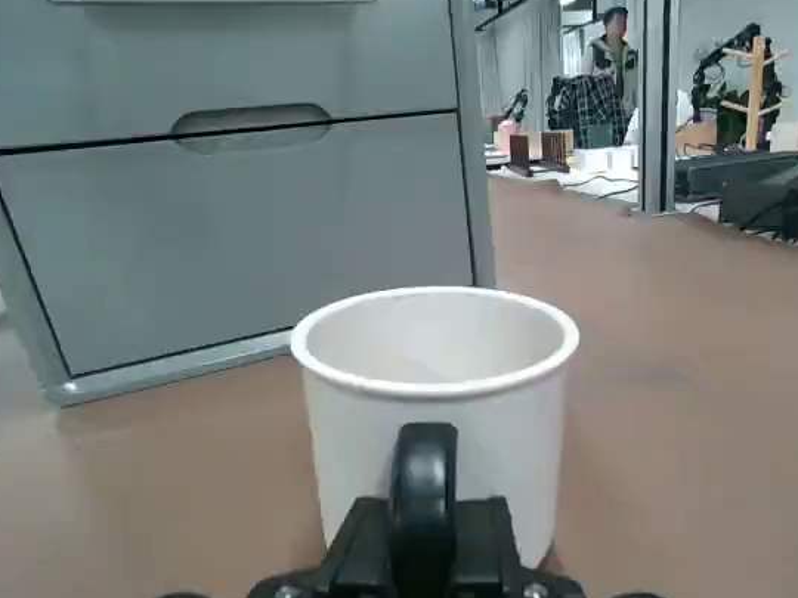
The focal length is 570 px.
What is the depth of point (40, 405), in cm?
39.4
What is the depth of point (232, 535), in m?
0.241
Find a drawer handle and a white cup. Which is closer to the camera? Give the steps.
Drawer handle: pixel (266, 126), depth ≈ 39.8 cm
White cup: pixel (467, 358), depth ≈ 23.7 cm
Depths: 23.7 < 39.8
Answer: white cup
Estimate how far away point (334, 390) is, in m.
0.165
